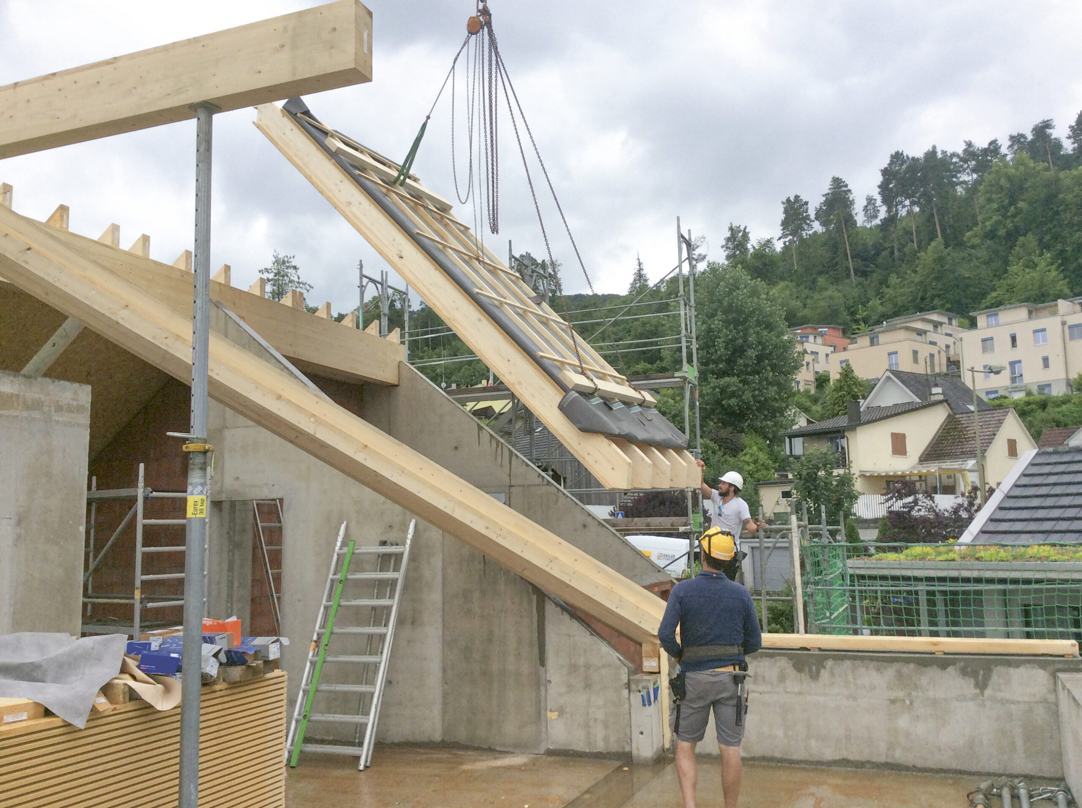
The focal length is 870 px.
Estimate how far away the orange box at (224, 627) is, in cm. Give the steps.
Edge pixels: (202, 631), (241, 631)
Actual size ~ 22.7 cm
Size in pixels = 241 - 202 = 39 px
Distance = focal length * actual size / size in pixels = 870 * 22.7 / 39 = 506.4 cm
